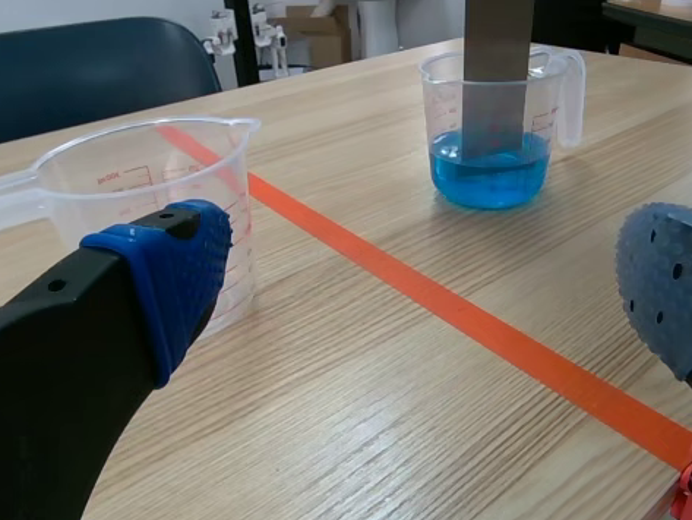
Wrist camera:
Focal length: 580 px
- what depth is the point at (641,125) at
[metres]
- ~0.488 metres.
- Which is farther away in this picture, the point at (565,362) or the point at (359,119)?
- The point at (359,119).
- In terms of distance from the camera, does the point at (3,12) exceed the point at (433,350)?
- Yep.
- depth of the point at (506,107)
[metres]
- ~0.323 metres.
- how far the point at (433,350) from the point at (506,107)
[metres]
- ~0.153 metres.
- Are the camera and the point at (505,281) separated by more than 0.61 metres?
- Nope.
